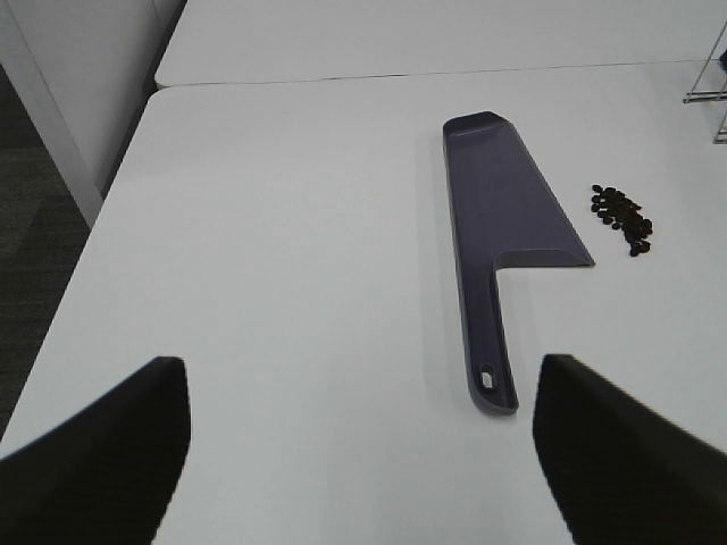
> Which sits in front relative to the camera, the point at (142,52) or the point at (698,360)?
point at (698,360)
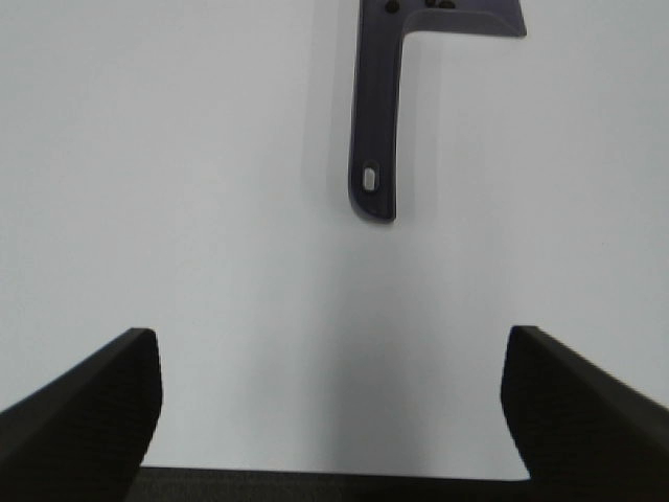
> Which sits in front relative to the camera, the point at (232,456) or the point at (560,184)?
point at (232,456)
